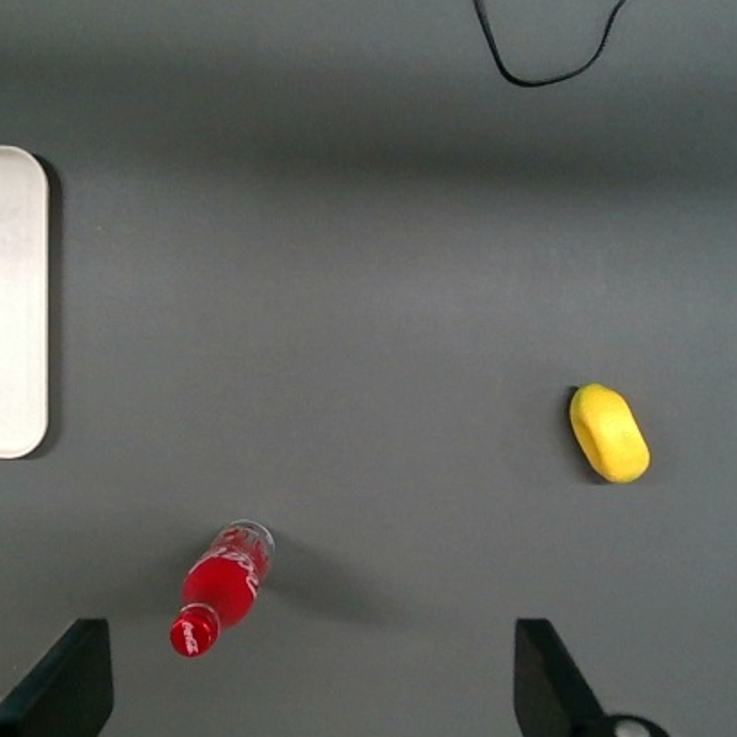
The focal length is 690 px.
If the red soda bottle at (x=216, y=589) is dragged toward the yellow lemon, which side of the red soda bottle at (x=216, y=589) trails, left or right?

left

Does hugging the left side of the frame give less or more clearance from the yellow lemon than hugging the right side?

more

